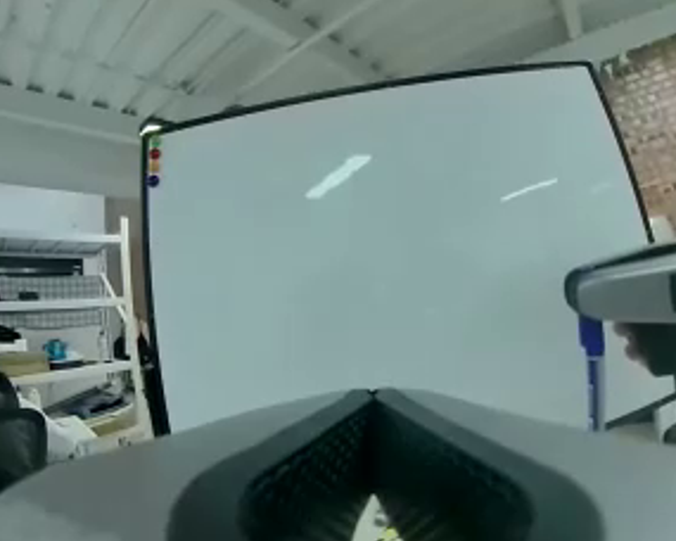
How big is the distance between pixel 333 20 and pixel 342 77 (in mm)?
615

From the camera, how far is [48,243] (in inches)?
77.67

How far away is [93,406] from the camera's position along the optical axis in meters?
2.008

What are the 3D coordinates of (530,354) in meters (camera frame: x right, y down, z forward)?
(0.393, 0.184, 0.691)

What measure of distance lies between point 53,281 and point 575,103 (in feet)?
13.105

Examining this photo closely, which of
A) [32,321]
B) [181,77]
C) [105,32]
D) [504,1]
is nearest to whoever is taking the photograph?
[105,32]

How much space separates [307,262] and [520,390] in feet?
1.692

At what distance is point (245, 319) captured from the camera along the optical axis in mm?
746

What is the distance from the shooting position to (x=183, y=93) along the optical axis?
2.291m

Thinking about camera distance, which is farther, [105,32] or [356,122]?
[105,32]

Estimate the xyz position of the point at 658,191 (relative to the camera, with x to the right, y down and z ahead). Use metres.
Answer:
(2.008, -0.427, 1.737)

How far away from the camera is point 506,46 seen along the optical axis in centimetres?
221.1

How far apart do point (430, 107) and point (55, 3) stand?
1988mm

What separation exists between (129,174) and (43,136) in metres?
0.779

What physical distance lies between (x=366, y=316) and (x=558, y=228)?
0.454 meters

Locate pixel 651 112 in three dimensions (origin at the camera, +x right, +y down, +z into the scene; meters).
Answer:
(2.026, -0.946, 1.690)

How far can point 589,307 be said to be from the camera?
0.576ft

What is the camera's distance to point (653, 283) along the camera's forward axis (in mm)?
148

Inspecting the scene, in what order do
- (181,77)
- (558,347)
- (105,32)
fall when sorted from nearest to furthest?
1. (558,347)
2. (105,32)
3. (181,77)

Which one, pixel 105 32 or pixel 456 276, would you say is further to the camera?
pixel 105 32

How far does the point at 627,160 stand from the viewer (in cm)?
68.4

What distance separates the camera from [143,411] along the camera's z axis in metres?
2.158

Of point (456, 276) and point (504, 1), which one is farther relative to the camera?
point (504, 1)
